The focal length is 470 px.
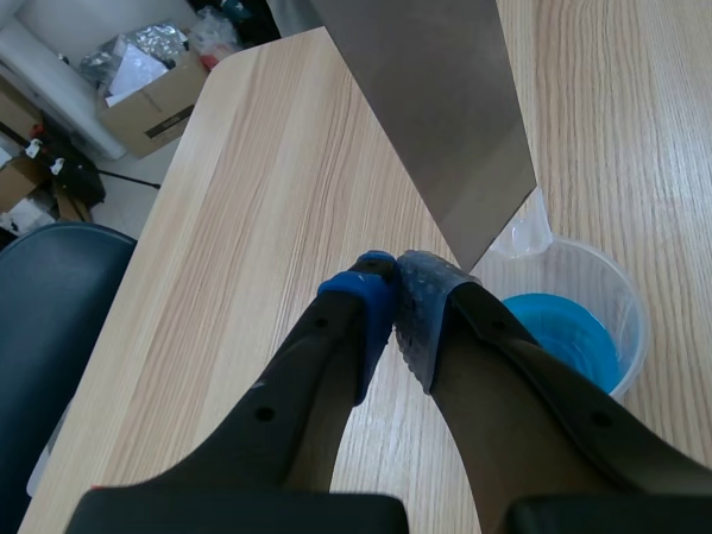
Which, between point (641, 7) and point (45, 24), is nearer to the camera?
point (641, 7)

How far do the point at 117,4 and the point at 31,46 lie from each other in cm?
37.3

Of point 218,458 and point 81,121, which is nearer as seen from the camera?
point 218,458

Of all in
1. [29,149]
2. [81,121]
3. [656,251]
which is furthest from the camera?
[81,121]

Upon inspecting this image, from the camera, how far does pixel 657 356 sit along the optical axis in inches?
10.16

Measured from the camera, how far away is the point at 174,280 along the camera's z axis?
0.442 metres

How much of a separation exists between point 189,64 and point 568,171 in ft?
5.916

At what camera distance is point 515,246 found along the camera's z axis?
0.239 m

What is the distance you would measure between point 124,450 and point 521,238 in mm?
338

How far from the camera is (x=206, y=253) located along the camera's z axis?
44.3cm

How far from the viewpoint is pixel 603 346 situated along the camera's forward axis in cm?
23.4

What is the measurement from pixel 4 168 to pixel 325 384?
216.3 centimetres

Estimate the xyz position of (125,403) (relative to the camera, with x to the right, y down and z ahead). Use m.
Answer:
(-0.195, 0.116, 0.388)

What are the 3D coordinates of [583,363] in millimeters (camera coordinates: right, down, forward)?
(121, 51, 247)

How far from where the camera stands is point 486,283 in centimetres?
25.2

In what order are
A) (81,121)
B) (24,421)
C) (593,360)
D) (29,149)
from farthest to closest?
(81,121) → (29,149) → (24,421) → (593,360)

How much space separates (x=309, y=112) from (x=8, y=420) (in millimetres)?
423

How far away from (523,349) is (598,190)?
0.284 meters

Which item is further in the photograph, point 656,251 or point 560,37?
point 560,37

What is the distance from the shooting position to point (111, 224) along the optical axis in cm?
182.6

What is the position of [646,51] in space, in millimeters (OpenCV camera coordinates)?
(225, -167, 366)

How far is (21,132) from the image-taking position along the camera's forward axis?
1924 mm

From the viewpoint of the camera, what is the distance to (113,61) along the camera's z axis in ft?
6.408
